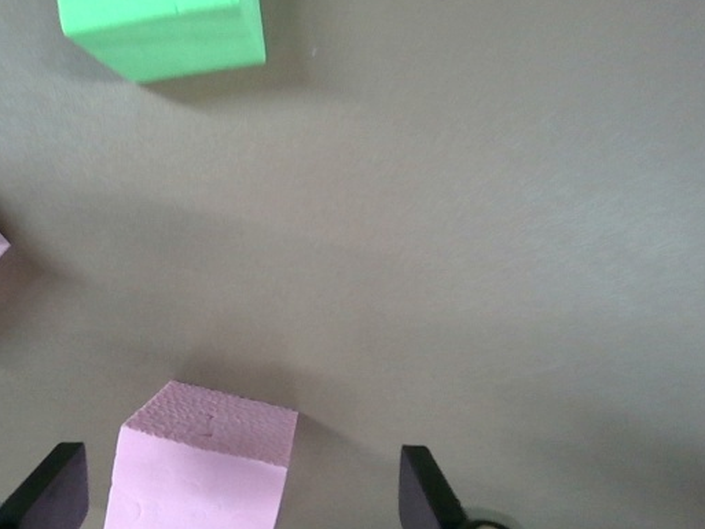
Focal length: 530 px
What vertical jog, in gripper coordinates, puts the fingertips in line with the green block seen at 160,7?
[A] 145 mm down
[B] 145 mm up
B
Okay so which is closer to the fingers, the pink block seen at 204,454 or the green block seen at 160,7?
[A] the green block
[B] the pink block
B
